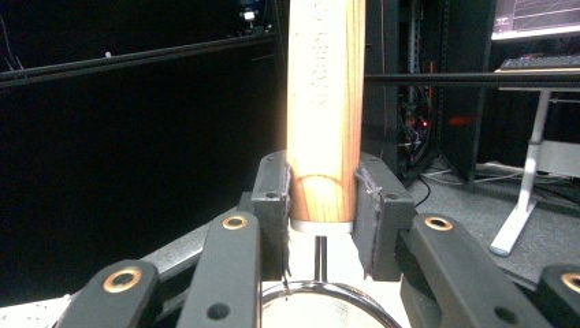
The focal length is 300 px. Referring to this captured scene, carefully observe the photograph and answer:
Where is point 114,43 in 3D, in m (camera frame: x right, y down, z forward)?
(-0.613, -0.422, 1.032)

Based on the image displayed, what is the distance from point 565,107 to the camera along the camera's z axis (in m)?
1.41

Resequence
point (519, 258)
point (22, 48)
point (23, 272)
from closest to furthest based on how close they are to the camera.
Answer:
point (22, 48) → point (23, 272) → point (519, 258)

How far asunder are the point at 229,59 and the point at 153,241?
2.872ft

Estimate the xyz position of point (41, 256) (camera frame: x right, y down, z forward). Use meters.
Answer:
(-0.866, 0.324, 1.031)

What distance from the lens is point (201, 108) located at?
4.313 ft

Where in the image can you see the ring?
(322,304)

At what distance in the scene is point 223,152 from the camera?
144.7 cm

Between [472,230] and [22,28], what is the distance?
1.86 meters

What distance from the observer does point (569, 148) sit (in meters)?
1.22

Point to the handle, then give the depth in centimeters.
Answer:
[326,103], 9.5 centimeters

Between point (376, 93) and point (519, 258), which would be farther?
point (376, 93)

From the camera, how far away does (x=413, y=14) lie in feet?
5.28

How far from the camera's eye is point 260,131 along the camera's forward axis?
5.160 feet

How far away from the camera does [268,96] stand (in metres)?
1.55

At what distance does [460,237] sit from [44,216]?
1.30 meters

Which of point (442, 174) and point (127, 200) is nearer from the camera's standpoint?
point (127, 200)

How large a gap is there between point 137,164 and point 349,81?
4.118 feet

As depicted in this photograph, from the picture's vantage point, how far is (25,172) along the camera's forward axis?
95.3cm

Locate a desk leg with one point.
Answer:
(520,205)
